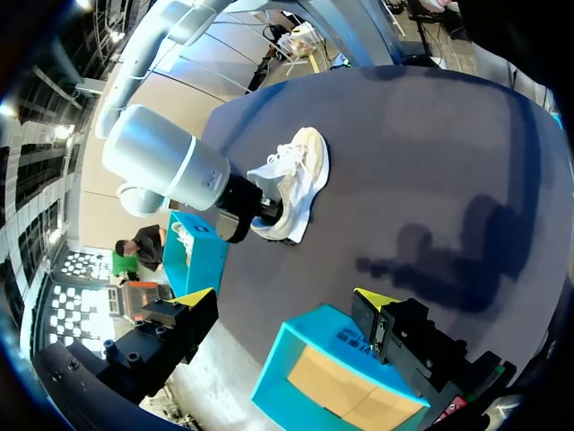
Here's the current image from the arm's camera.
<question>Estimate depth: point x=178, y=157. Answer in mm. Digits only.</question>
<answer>204</answer>
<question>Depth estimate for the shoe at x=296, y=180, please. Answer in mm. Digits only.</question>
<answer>386</answer>
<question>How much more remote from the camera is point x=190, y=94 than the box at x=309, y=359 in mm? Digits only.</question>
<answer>1285</answer>
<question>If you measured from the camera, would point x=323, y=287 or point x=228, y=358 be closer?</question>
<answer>point x=323, y=287</answer>
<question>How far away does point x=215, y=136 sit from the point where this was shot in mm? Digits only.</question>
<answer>888</answer>
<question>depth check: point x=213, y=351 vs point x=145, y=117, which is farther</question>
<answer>point x=213, y=351</answer>
